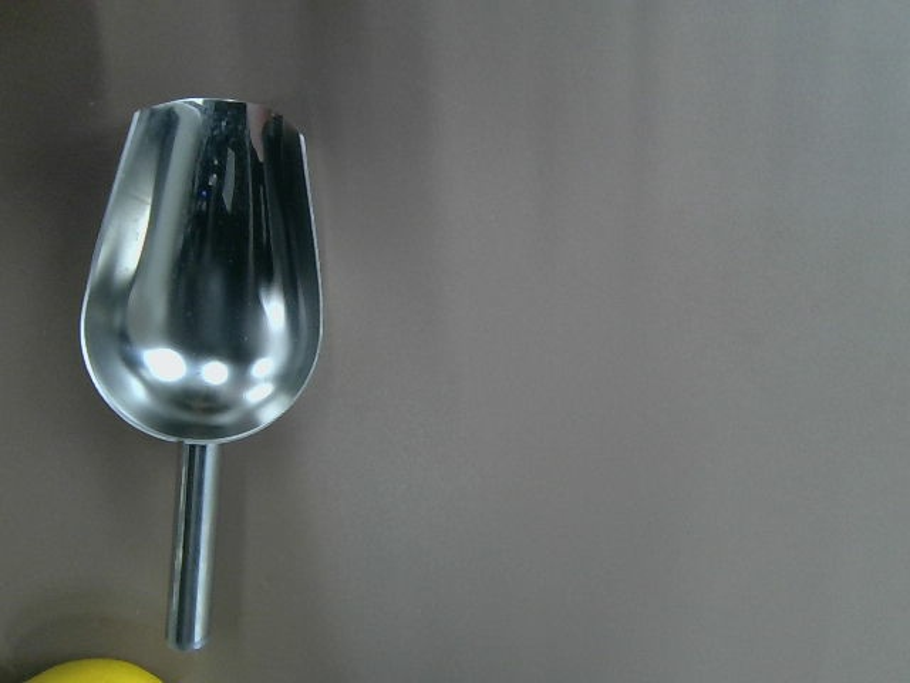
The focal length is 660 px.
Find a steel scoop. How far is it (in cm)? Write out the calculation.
Location: (198, 283)
Endpoints: (82, 347), (298, 394)
Apparent span = √((298 - 82)² + (394 - 347)²) = 221 px
Actual span ≈ 8.9 cm
Depth = focal length × actual span / apparent span = 660 × 8.9 / 221 = 26.6 cm
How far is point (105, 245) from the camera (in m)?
0.272
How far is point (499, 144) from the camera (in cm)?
30.9
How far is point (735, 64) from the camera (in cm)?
31.0
